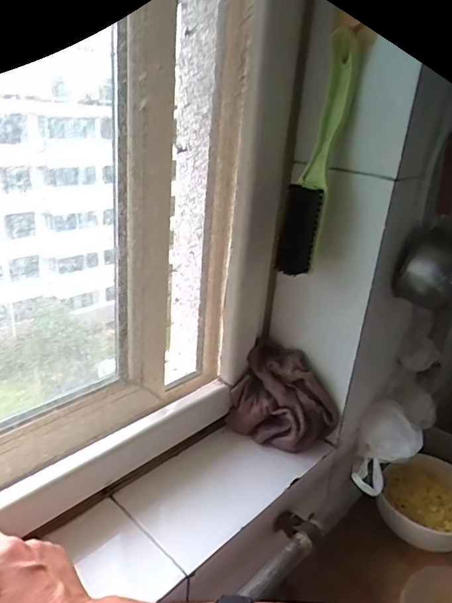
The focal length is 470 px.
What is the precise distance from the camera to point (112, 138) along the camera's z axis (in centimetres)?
44.2

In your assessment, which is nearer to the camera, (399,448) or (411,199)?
(411,199)

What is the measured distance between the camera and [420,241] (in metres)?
0.496

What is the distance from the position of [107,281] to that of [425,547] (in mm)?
505

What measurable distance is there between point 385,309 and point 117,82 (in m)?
0.382

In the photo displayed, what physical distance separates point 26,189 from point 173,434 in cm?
32.9

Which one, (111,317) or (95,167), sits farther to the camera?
(111,317)

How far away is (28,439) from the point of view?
40.8cm

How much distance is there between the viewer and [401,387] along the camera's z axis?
601 mm

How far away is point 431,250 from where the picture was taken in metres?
0.495

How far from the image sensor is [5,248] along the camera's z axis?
1.511 ft

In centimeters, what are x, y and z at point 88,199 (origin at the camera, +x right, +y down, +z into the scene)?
(-13.7, -10.2, 46.6)

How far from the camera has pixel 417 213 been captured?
0.490 m

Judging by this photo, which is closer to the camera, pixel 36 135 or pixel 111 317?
pixel 36 135

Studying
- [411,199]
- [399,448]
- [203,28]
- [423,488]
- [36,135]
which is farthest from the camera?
[423,488]

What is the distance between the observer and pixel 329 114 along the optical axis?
46.2cm

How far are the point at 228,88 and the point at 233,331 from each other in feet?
0.867

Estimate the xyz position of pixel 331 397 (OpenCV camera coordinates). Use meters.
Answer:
(0.125, 0.114, 0.556)

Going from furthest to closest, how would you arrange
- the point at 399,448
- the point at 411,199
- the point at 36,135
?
the point at 399,448 → the point at 411,199 → the point at 36,135

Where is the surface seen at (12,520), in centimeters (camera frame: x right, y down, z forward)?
(-23.8, 24.5, 52.0)

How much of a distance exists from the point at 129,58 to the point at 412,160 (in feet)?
0.954

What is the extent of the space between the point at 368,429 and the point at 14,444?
407 mm

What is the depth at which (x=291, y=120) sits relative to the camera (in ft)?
1.632
